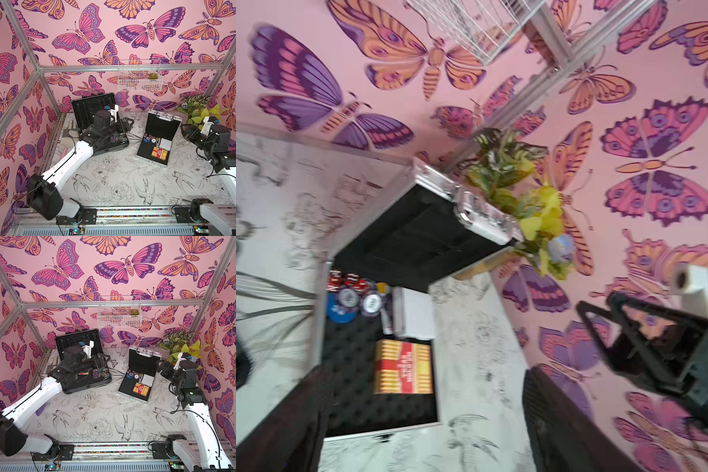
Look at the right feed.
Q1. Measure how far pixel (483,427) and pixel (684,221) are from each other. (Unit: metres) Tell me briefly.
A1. Straight-line distance, pixel (483,427) to pixel (684,221): 0.528 meters.

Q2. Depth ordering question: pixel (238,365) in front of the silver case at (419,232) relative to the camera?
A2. yes

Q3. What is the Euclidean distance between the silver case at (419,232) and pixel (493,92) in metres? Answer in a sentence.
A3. The silver case at (419,232) and pixel (493,92) sit about 0.447 meters from each other.

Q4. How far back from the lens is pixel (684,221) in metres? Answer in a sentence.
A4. The z-distance from the camera to pixel (684,221) is 0.573 meters.

